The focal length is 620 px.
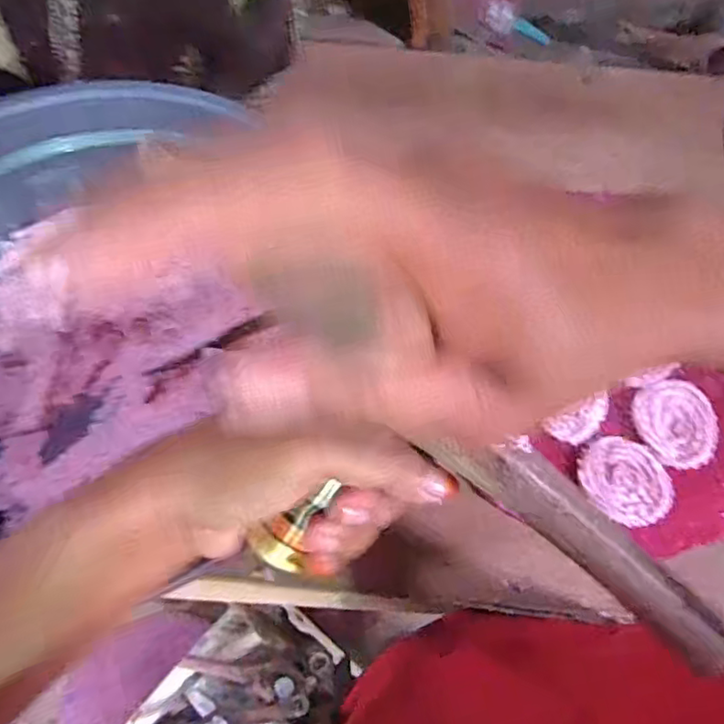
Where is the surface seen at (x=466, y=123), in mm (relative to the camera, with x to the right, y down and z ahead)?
(129, -280, 725)

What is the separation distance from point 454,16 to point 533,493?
84.6 centimetres

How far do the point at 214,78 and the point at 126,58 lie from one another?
0.333ft

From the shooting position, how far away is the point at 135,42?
709mm

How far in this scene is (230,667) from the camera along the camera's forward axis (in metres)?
1.24

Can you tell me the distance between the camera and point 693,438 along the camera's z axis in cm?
53.2

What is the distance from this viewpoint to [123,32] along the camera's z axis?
2.317ft

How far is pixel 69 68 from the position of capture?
721 mm

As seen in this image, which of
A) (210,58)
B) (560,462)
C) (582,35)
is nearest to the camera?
(560,462)

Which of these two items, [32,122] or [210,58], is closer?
[32,122]

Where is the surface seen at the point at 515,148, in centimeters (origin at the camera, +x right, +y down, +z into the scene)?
(18.9, -25.4, 72.3)

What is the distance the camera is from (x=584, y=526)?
202mm

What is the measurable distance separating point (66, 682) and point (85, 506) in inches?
57.85

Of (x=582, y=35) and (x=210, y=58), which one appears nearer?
(x=210, y=58)

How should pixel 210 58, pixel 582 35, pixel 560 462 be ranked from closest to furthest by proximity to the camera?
pixel 560 462 < pixel 210 58 < pixel 582 35

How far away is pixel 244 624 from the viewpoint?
125.2 centimetres

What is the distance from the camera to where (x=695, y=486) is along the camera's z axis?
517mm

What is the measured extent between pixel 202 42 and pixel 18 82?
0.671 feet

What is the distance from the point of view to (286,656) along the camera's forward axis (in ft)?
4.08

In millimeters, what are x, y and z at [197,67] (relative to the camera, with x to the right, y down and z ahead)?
(-167, -313, 698)

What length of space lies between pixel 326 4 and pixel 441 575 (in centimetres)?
75.4

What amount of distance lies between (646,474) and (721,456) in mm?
75
